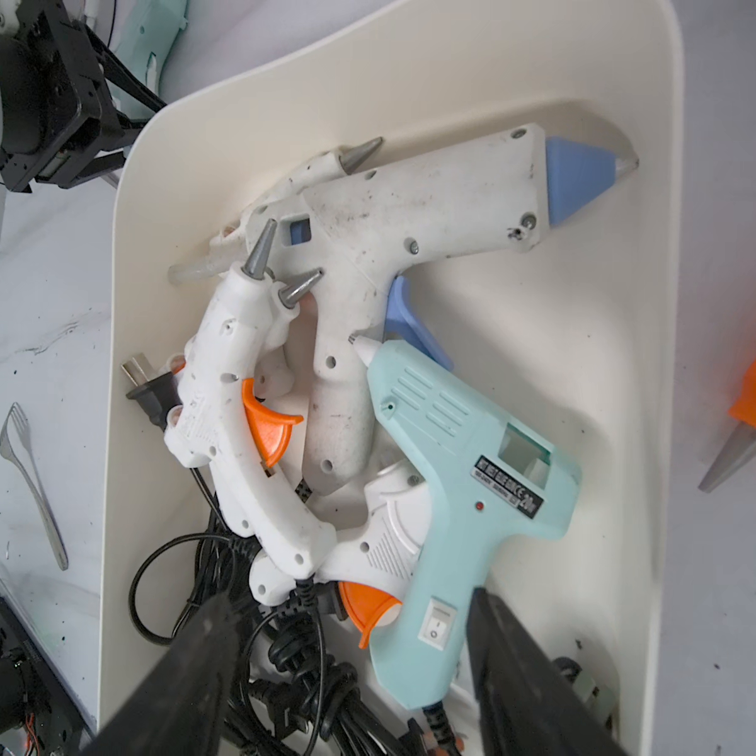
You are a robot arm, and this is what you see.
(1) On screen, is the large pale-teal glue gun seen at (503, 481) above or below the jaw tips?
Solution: above
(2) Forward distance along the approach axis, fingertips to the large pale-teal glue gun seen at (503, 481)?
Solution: 7.1 centimeters
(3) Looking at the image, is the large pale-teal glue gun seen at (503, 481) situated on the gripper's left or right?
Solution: right
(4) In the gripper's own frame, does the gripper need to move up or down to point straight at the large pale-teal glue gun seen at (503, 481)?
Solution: down
